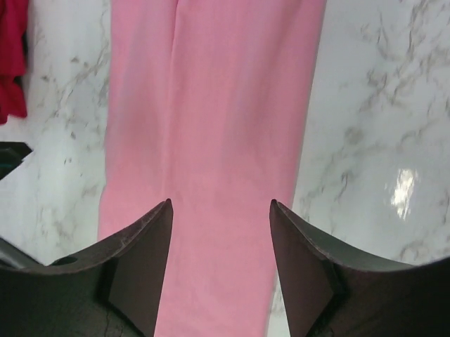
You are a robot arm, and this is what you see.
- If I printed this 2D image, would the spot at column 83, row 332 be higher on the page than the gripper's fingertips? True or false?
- false
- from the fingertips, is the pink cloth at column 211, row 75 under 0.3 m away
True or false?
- true
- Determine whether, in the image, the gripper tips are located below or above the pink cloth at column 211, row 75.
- below
